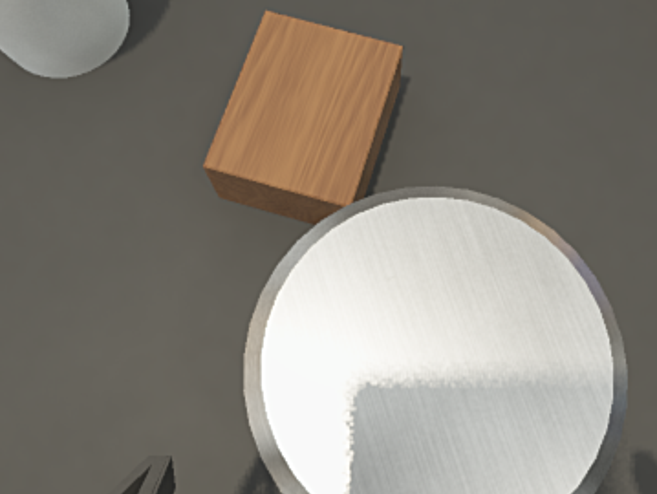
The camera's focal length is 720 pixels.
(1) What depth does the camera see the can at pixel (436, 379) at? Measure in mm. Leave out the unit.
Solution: 134
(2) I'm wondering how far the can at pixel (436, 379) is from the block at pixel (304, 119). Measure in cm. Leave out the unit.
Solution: 12.9
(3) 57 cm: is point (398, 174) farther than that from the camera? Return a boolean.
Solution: false
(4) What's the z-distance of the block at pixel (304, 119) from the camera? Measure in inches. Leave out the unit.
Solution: 9.5
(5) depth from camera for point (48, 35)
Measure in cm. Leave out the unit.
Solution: 25.2
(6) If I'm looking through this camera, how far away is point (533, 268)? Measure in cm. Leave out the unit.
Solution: 14.0
